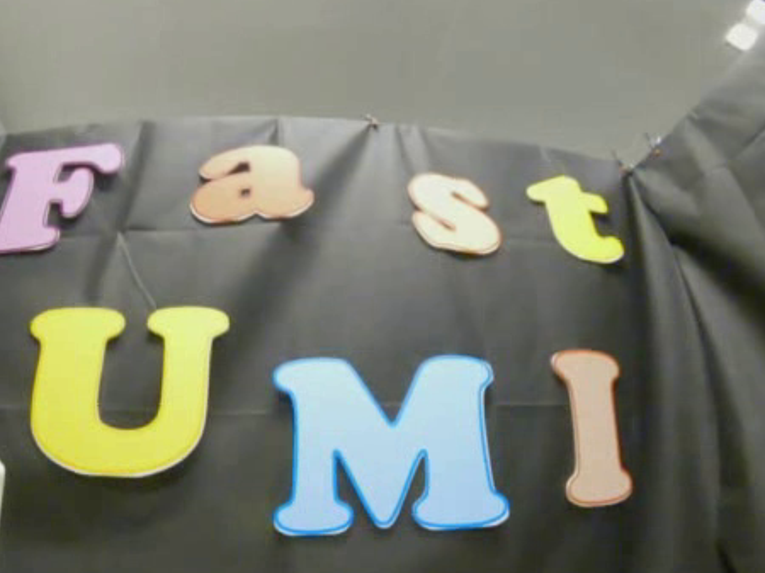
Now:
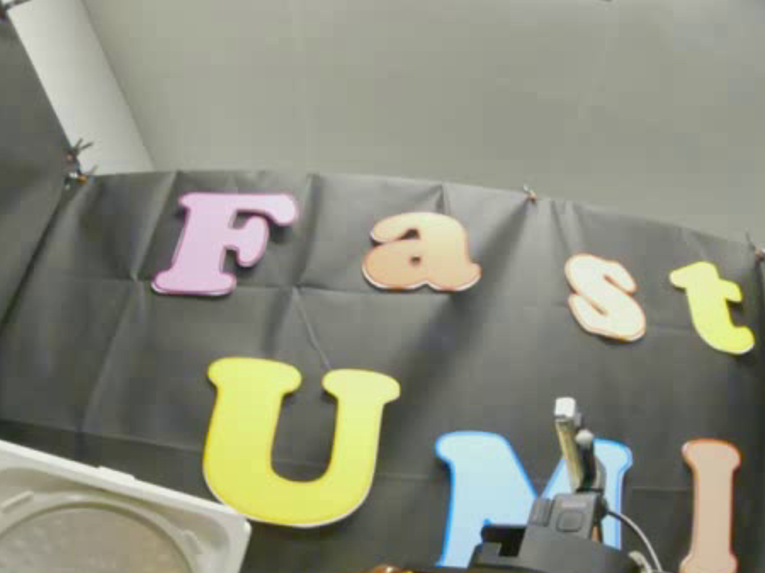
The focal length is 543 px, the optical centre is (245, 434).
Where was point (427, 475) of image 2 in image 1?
[267, 409]
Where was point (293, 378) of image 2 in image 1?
[117, 322]
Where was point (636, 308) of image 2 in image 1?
[489, 222]
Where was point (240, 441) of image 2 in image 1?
[65, 393]
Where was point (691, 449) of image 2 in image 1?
[560, 361]
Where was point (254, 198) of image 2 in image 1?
[80, 150]
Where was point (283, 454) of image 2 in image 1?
[109, 402]
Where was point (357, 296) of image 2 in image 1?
[185, 234]
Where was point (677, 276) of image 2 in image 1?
[534, 190]
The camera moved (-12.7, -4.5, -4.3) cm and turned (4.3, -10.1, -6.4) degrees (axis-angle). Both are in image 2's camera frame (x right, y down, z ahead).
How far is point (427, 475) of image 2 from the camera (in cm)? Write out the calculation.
Same point in image 1: (267, 409)
Lens distortion: too large to triangulate
Depth by eye ~ 89.3 cm
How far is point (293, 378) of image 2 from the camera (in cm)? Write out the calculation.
Same point in image 1: (117, 322)
Lens distortion: too large to triangulate
Depth by eye ~ 97.4 cm
